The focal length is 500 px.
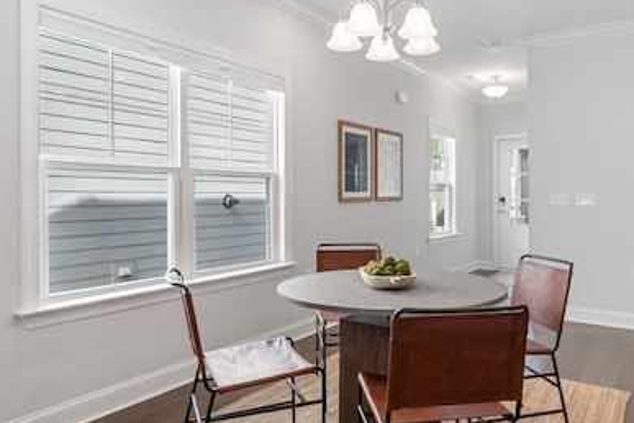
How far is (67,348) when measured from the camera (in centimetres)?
264

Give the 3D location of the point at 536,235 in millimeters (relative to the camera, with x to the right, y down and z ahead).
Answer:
(2151, 230, 4739)

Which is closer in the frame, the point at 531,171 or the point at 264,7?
the point at 264,7

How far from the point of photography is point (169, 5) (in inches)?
121

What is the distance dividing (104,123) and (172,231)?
739 mm

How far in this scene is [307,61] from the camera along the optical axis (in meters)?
4.11

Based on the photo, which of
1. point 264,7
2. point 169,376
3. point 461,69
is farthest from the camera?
point 461,69

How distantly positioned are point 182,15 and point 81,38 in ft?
2.26

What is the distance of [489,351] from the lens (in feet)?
4.93

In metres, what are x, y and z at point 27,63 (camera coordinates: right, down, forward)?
(-1.33, -0.69, 2.45)

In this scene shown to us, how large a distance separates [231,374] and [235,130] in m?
1.96

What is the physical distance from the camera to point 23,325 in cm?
247

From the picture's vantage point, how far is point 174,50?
3071 millimetres

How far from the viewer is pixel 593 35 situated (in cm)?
432

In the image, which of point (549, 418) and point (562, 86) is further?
point (562, 86)

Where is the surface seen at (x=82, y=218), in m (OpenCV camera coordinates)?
(-1.21, 0.04, 2.76)

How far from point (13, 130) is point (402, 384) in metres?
2.07

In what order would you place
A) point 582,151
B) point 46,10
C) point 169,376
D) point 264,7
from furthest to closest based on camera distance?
point 582,151 → point 264,7 → point 169,376 → point 46,10

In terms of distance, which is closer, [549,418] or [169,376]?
[549,418]

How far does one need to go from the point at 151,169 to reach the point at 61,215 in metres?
0.55

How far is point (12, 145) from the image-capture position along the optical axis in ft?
7.96

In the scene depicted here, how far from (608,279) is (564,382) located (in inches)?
68.4

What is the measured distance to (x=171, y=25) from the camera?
10.1 feet
